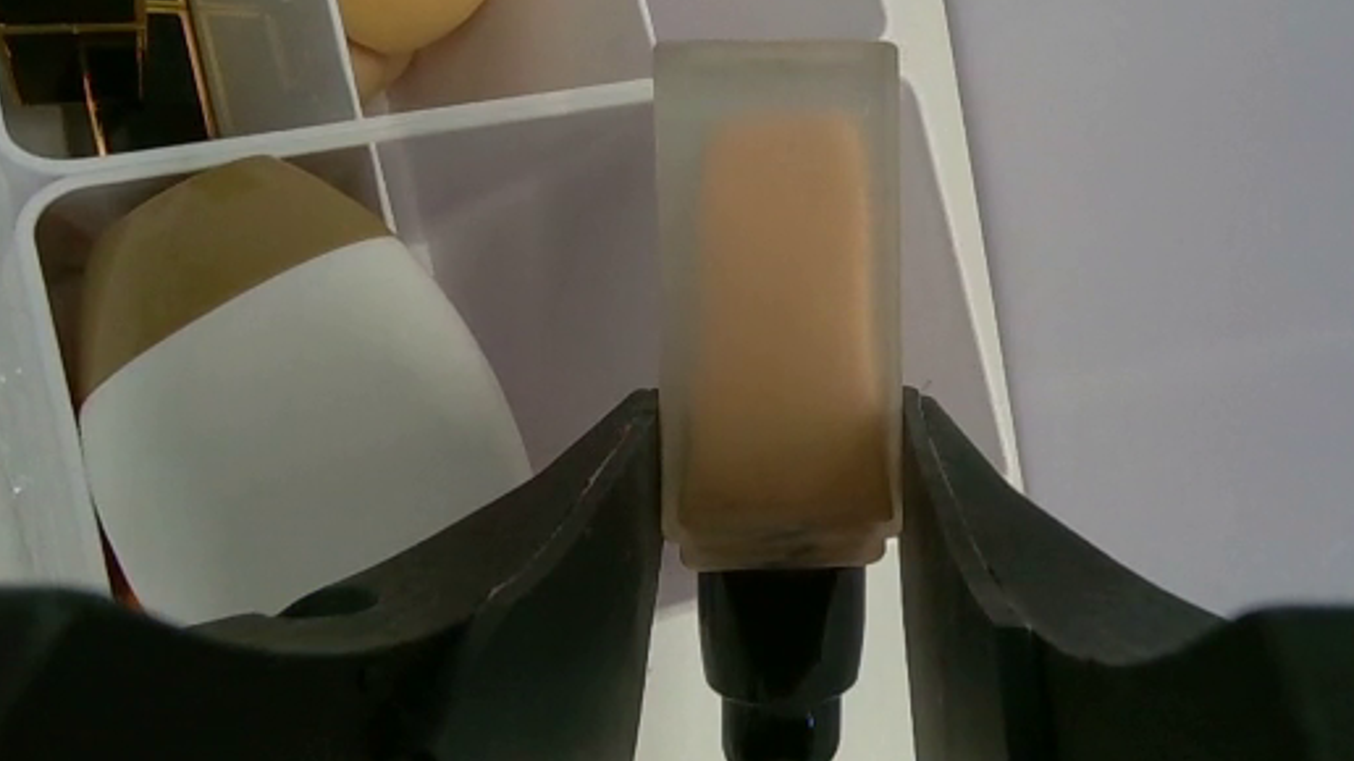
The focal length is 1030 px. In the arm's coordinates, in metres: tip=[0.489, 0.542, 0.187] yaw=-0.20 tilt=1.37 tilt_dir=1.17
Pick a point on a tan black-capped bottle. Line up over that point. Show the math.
Tan black-capped bottle: pixel (775, 289)
Where the gripper would land: (784, 418)
Error right in the picture ≈ -0.017 m
Error up in the picture ≈ 0.011 m
Picture right, in the arm's axes = (cos(yaw), sin(yaw)) = (cos(-0.20), sin(-0.20)) = (0.980, -0.199)
Picture up, in the arm's axes = (-sin(yaw), cos(yaw)) = (0.199, 0.980)
Move = error right × picture right + error up × picture up = -0.017 × (0.980, -0.199) + 0.011 × (0.199, 0.980) = (-0.014, 0.014) m
New position = tip + move = (0.489, 0.542) + (-0.014, 0.014) = (0.475, 0.556) m
Distance to move = √((-0.014)² + 0.014²) = 0.01980 m
Already lined up (within 0.02 m)? 0.01980 < 0.02, so yes
